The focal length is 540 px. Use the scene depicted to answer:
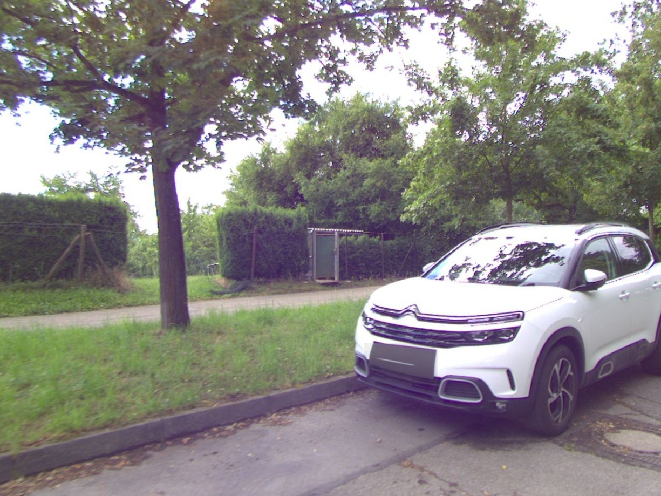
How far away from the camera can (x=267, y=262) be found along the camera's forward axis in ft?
55.2

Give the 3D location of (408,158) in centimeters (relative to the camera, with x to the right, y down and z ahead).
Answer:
(175, -194, 1210)

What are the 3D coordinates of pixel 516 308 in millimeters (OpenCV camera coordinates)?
(1414, 443, 4140)

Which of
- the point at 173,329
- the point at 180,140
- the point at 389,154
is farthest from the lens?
the point at 389,154

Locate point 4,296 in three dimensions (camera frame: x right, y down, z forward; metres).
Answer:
(-7.17, 1.03, 11.56)

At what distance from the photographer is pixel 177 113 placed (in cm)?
558

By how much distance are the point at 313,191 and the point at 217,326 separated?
1847 centimetres

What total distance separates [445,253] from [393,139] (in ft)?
58.1

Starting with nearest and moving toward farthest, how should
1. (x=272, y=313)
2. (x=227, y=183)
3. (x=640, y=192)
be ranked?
(x=272, y=313)
(x=640, y=192)
(x=227, y=183)

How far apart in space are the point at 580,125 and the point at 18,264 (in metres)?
13.3

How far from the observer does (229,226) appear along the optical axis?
1605cm

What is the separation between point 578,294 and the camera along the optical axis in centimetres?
458

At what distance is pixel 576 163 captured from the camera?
1047 centimetres

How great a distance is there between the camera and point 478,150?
11.5m

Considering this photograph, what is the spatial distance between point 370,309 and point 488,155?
26.6 ft

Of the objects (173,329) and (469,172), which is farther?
(469,172)

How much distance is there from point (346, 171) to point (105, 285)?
41.2 ft

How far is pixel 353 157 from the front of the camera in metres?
23.0

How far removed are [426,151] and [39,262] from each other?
9.57m

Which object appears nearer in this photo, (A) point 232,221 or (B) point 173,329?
(B) point 173,329

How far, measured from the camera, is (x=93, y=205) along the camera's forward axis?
1382 centimetres

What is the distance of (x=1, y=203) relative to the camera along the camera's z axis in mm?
12320

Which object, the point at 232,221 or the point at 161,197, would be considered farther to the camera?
the point at 232,221
